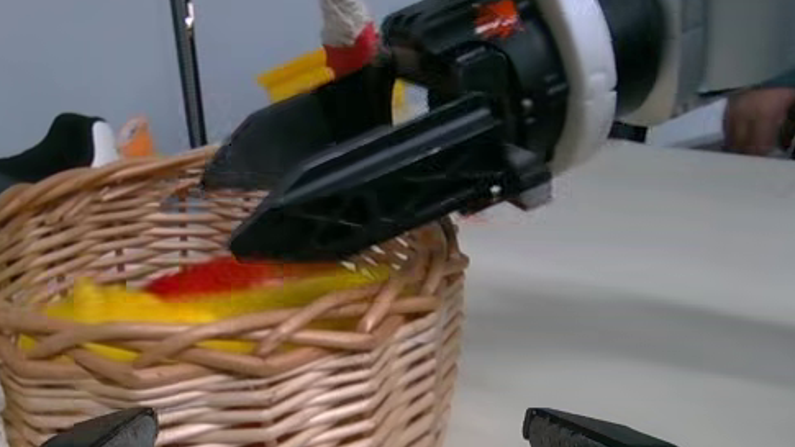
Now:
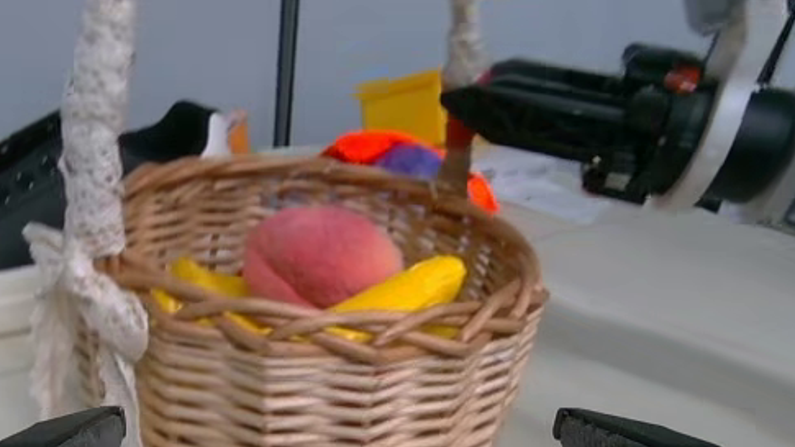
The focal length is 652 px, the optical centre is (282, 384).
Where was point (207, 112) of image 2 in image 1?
[90, 120]
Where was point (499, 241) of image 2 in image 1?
hidden
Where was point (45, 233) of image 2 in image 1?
out of view
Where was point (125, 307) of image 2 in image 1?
out of view
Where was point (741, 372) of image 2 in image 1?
[694, 305]
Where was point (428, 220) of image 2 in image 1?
hidden
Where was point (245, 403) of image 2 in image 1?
hidden
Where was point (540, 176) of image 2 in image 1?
hidden
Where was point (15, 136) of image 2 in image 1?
out of view
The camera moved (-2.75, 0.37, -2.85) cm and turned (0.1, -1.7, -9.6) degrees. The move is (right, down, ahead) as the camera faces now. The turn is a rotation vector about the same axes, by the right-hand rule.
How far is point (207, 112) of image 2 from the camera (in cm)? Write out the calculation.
Match in image 1: (90, 120)
Lens distortion: small
Without the rotation = (90, 120) rotated by (-0.1, 1.7, 9.6) degrees = (157, 97)
Disparity in x = 157 - 207 = -50 px
Pixels from centre = 157 - 282 = -125 px
Depth = (focal length * move right - pixels from centre * move ahead) / disparity = (652 * (-2.75) - (-125) * (-2.85)) / (-50) = (-1793 - 356.25) / (-50) = -2149.25 / (-50) = 43.0 cm
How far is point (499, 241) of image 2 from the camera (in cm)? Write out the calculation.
Match in image 1: hidden, so can't triangulate
Depth: about 29.5 cm
